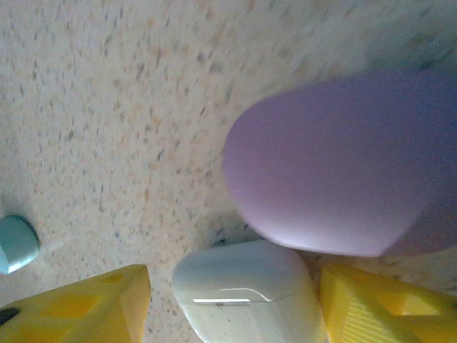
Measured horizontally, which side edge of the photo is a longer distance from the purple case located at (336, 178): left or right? Left.
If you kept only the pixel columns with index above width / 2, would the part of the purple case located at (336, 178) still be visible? Yes.
